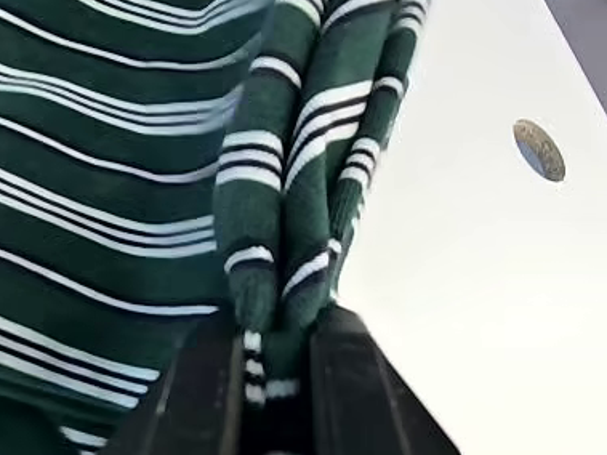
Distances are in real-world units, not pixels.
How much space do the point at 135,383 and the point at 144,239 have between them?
3.7 cm

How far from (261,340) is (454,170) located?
255mm

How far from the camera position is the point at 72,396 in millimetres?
115

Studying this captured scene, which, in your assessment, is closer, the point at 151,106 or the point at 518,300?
the point at 151,106

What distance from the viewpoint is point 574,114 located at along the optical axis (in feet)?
1.372

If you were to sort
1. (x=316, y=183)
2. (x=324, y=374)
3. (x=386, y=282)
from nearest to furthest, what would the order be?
1. (x=324, y=374)
2. (x=316, y=183)
3. (x=386, y=282)

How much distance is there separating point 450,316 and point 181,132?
0.173 meters

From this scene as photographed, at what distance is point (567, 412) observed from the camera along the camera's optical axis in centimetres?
26.6

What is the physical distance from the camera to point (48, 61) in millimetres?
150

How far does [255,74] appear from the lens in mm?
103

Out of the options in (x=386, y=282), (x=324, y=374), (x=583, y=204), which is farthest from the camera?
(x=583, y=204)

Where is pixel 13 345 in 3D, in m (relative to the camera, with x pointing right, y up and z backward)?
(-0.069, -0.028, -0.114)

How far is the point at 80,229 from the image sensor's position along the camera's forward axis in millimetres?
127

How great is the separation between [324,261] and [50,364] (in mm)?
77

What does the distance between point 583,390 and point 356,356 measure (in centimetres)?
27.2

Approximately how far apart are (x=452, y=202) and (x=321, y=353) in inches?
9.48

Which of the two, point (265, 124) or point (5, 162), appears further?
point (5, 162)

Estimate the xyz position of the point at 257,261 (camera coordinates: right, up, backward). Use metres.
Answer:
(-0.008, -0.006, -0.084)

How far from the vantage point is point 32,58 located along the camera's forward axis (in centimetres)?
14.9

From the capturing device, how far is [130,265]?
12.4 centimetres

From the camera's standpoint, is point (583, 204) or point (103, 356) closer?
point (103, 356)

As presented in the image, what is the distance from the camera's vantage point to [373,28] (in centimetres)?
11.2

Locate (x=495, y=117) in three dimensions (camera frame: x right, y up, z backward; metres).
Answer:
(0.139, 0.079, -0.359)
